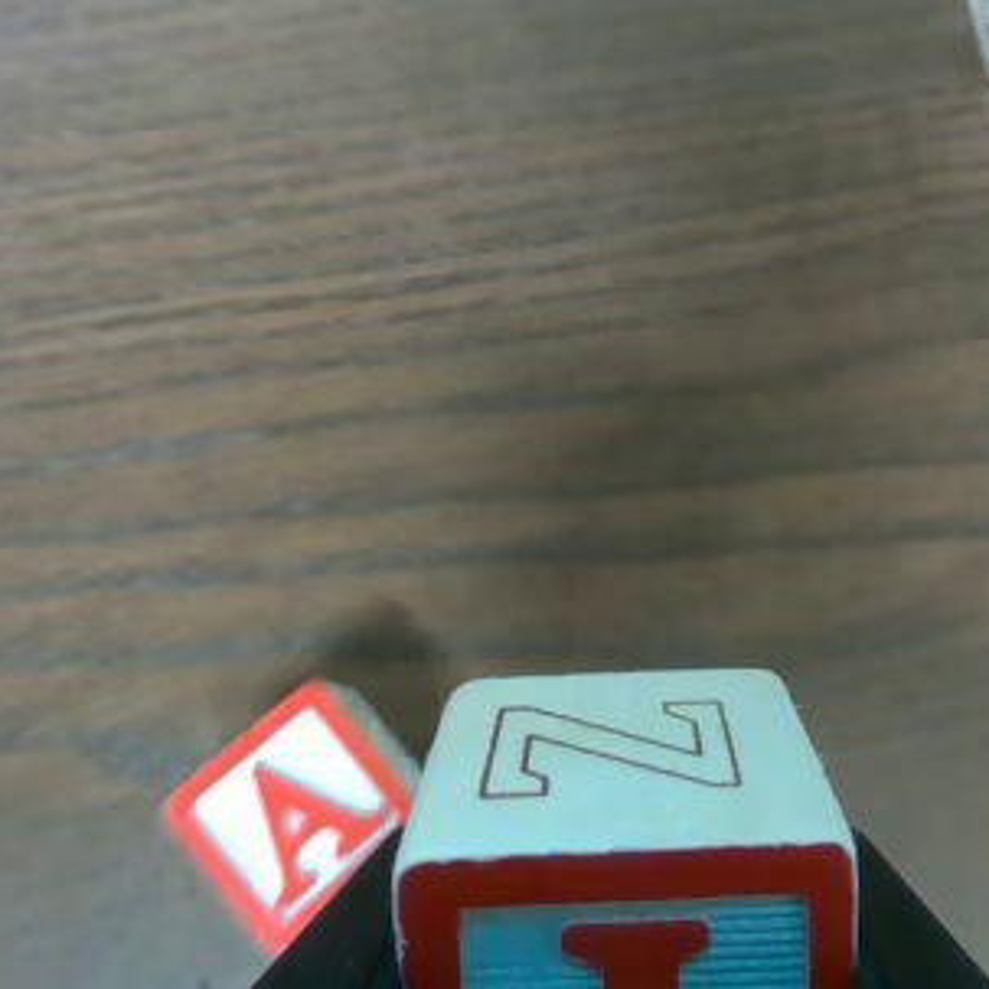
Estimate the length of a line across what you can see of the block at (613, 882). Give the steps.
Real span ~ 3.0 cm
Edges: (396, 882), (853, 882)
Apparent span = 853 - 396 = 457 px
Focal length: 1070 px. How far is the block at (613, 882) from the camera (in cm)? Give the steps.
Depth = focal length * real span / apparent span = 1070 * 3.0 / 457 = 7.0 cm
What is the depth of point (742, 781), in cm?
7.6
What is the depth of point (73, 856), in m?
0.182
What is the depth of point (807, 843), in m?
0.069
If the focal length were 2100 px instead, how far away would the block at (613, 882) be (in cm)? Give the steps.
Depth = focal length * real span / apparent span = 2100 * 3.0 / 457 = 13.8 cm
